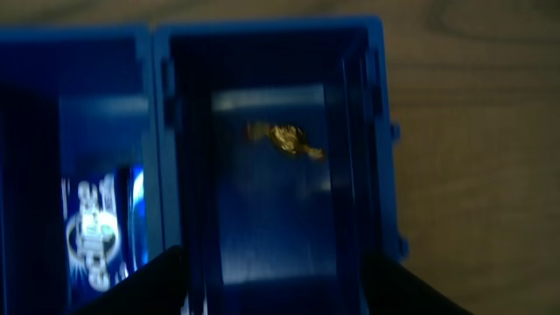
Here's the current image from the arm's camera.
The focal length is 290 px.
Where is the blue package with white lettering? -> In the left bin
Quick one: depth of the small gold foil-wrapped candy located at (284, 138) in centimeters? A rough figure will do. -> 20 cm.
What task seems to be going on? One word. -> Sorting
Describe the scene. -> A dim, blurry view looks down at two blue bins side by side on a brown wooden surface. One bin holds a small shiny gold wrapped item, and the other holds a blue package with white lettering. Dark gripper fingers show at the bottom edge.
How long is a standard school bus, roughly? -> About 11 to 12 metres
